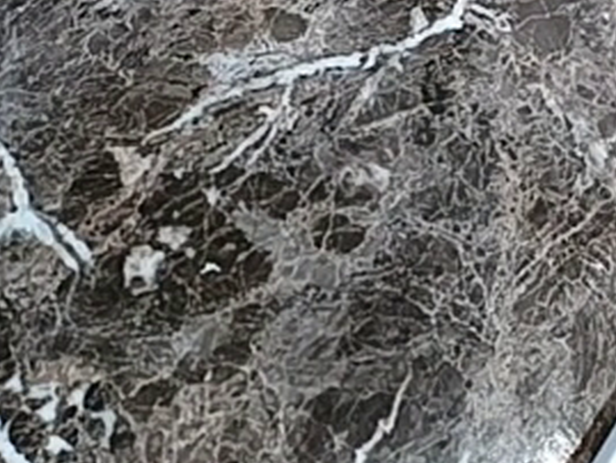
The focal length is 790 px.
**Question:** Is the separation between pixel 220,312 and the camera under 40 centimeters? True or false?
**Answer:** True.

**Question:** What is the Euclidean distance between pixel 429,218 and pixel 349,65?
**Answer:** Taking depth into account, pixel 429,218 and pixel 349,65 are 6.6 centimeters apart.

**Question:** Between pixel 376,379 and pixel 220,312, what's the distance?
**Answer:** As the crow flies, pixel 376,379 to pixel 220,312 is 5.8 centimeters.

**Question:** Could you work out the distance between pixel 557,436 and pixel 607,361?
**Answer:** Straight-line distance, pixel 557,436 to pixel 607,361: 4.0 centimeters.

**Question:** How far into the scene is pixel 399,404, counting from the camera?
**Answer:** The camera is separated from pixel 399,404 by 26.5 centimeters.

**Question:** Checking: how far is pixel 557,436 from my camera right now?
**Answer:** The range from the camera to pixel 557,436 is 28.1 centimeters.

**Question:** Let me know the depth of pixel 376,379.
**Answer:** The z-distance from the camera to pixel 376,379 is 26.5 centimeters.

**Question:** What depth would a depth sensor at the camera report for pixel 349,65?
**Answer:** The camera sees pixel 349,65 at a depth of 30.0 centimeters.

